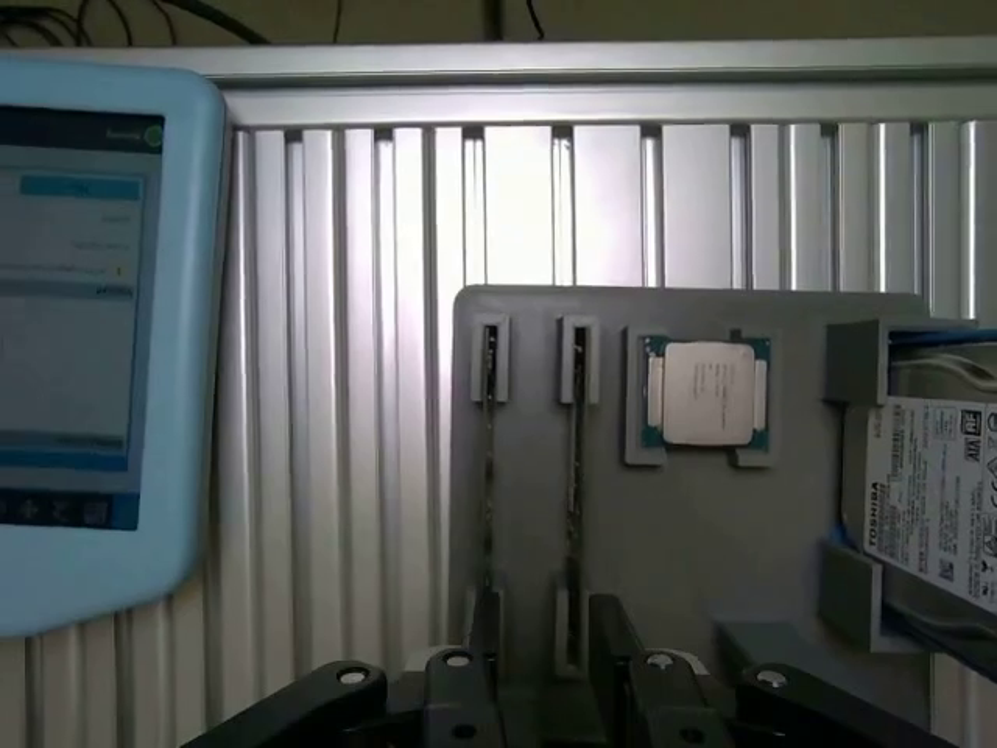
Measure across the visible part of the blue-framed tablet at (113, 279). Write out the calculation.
True size ≈ 21.2 cm
Opposite edges: (113, 67), (113, 610)
Size in the image = 610 - 67 = 543 px
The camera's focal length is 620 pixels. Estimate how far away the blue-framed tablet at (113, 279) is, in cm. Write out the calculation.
Distance = focal length * true size / size in the image = 620 * 21.2 / 543 = 24.2 cm
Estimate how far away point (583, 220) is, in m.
0.27
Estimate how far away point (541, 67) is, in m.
0.27
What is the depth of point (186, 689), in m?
0.27
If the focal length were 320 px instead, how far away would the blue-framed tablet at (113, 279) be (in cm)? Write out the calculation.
Distance = focal length * true size / size in the image = 320 * 21.2 / 543 = 12.5 cm
